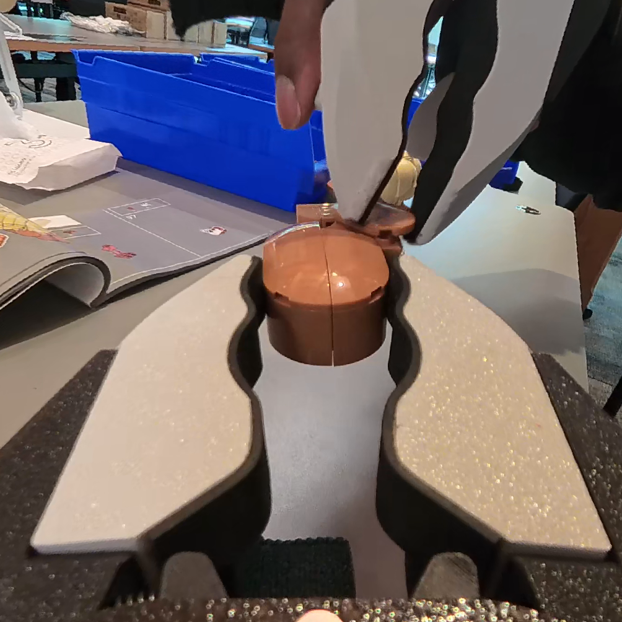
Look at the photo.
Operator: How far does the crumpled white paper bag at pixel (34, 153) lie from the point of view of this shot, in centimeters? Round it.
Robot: approximately 45 cm
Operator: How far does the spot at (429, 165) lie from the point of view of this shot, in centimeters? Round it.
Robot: approximately 15 cm
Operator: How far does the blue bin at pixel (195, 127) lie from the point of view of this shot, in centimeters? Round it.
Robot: approximately 51 cm
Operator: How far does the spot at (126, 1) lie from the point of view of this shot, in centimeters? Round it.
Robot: approximately 290 cm
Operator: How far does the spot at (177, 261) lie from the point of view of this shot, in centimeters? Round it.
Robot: approximately 37 cm
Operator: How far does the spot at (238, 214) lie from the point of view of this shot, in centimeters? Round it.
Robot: approximately 49 cm
